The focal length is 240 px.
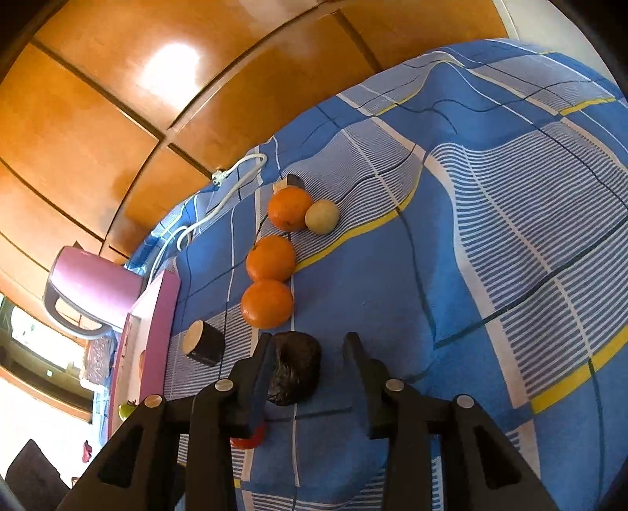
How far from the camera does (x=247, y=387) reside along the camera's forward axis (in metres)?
0.079

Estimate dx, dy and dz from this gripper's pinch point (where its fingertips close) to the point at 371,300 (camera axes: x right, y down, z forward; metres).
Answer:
(0.034, -0.021, 0.003)

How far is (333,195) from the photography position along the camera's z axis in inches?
7.99

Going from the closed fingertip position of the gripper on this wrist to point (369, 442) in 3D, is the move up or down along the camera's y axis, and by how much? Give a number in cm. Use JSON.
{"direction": "down", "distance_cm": 4.3}

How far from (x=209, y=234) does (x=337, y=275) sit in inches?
9.04

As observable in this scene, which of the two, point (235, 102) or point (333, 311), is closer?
point (333, 311)

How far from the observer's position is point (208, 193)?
436mm

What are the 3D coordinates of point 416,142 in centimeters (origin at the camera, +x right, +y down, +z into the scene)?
(9.2, -11.1, 16.9)

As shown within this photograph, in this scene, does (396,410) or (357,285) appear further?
(357,285)

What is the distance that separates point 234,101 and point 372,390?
458 millimetres

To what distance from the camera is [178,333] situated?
0.849ft

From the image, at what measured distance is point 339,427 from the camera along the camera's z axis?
0.103 meters

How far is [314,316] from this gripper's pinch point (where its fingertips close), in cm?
2.5

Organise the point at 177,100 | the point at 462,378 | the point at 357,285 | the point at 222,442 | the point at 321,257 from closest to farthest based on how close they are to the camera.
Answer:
the point at 222,442 → the point at 462,378 → the point at 357,285 → the point at 321,257 → the point at 177,100

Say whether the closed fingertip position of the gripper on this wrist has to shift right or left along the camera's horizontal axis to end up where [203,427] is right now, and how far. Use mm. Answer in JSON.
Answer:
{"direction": "left", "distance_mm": 32}

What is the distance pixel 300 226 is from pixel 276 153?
19.0 centimetres

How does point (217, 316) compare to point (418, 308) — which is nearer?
point (418, 308)

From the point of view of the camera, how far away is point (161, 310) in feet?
0.884

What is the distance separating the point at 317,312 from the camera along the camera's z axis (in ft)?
0.499

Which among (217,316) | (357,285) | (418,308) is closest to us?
(418,308)

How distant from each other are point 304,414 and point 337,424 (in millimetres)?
22

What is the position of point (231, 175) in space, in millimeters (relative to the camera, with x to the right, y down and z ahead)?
(-132, -168, 377)

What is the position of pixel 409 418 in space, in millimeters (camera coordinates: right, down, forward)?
(32, 46, 62)

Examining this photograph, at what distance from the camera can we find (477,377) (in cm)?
7.8

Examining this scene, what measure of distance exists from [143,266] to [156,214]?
0.536 ft

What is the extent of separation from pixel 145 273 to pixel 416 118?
2.086 feet

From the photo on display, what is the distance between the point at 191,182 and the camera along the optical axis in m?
0.446
